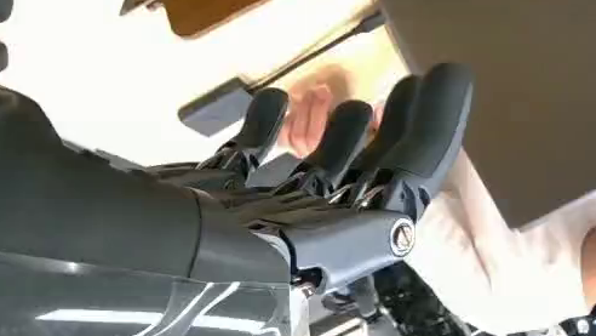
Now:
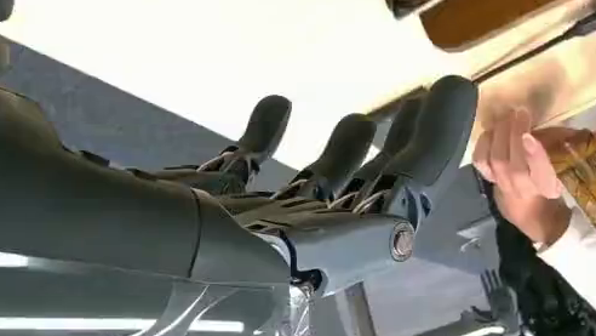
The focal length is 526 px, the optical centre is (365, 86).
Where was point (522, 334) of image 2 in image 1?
[378, 311]
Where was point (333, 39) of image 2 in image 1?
[143, 35]
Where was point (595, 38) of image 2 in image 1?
[382, 33]
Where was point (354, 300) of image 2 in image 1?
hidden
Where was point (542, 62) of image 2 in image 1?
[340, 54]
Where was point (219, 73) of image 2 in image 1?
[31, 68]
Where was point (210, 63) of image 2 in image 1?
[20, 59]
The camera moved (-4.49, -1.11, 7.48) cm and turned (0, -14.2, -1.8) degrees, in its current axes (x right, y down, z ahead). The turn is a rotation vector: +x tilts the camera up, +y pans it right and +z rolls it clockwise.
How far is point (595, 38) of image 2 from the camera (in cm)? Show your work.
In image 1: (382, 33)
Lens distortion: small
Corrected for the turn = (382, 33) rotated by (0, 14.2, 1.8) degrees = (518, 34)
Parallax in x = 518 − 595 = -77 px
Pixels from centre = 518 − 365 = 153 px
Depth = (focal length × move right − pixels from centre × move ahead) / parallax = (526 × (-4.49) − 153 × 7.48) / (-77) = (-2361.74 − 1144.44) / (-77) = -3506.18 / (-77) = 45.5 cm
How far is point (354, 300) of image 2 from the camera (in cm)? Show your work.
In image 1: hidden, so can't triangulate
Depth ≈ 180.8 cm
